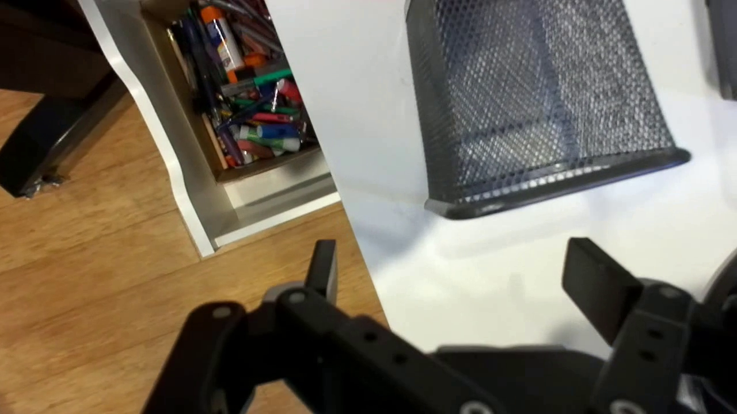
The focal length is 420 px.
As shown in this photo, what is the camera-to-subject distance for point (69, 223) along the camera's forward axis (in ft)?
3.385

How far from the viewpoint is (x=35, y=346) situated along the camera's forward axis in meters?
1.088

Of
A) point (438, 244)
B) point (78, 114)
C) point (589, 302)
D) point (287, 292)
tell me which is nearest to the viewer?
point (287, 292)

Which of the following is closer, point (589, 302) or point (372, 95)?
point (589, 302)

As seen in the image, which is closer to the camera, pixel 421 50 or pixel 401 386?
pixel 401 386

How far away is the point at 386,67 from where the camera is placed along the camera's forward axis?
0.813ft

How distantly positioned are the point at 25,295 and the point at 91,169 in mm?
374

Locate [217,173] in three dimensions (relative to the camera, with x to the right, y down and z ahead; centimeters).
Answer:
(-21.1, -4.9, 57.8)

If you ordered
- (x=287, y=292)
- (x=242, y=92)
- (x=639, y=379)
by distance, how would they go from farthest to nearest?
1. (x=242, y=92)
2. (x=287, y=292)
3. (x=639, y=379)

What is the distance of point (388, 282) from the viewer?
276mm

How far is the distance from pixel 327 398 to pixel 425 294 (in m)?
0.184

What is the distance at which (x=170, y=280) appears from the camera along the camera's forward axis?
1071 mm

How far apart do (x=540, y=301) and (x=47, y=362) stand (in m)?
1.302

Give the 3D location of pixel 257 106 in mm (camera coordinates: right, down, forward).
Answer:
(-156, -141, 574)

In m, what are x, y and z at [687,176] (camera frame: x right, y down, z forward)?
(0.199, -0.021, 0.266)

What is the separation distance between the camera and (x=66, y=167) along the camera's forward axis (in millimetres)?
1003

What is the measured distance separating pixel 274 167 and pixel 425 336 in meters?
0.351

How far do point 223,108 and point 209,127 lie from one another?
34 millimetres

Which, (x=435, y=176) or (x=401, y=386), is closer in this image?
(x=401, y=386)

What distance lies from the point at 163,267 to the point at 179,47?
67.8 cm

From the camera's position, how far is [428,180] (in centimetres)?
26.1

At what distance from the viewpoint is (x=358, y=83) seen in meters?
0.249

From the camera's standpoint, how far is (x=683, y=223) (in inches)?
10.72
